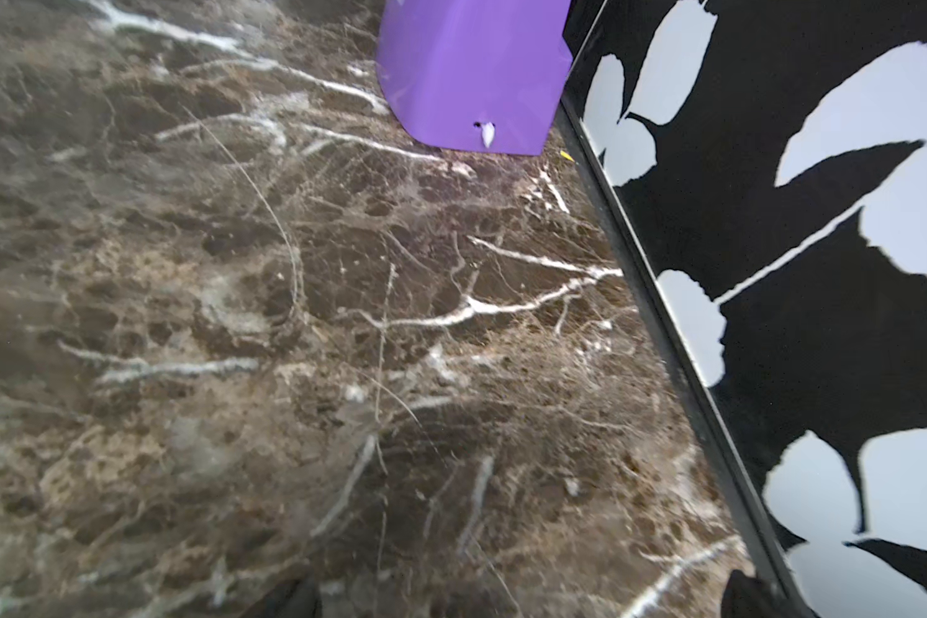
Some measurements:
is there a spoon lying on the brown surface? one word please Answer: no
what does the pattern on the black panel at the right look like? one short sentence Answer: it has big white leaf shapes on stems.
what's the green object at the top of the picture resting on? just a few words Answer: it's purple, on a brown marbled surface
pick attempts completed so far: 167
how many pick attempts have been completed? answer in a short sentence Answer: 167 pick attempts have been completed so far.
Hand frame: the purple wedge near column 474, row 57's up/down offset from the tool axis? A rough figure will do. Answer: Up by 122 mm.
